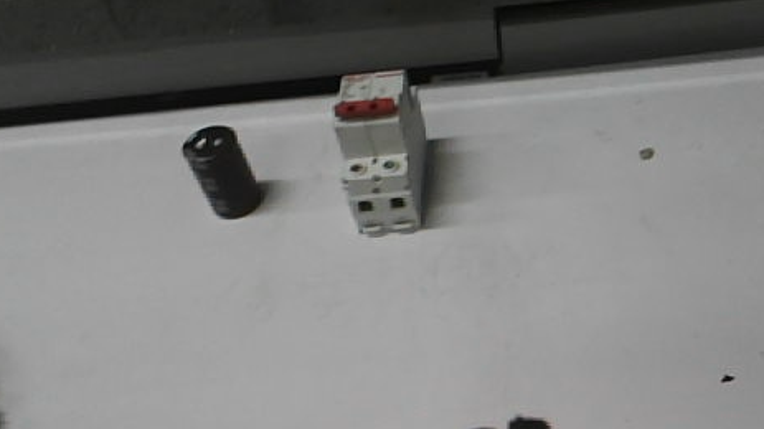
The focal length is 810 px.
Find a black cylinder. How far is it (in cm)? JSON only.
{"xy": [218, 162], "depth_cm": 44.8}
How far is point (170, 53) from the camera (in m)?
0.52
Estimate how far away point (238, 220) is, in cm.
47.5
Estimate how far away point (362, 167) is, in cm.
42.4
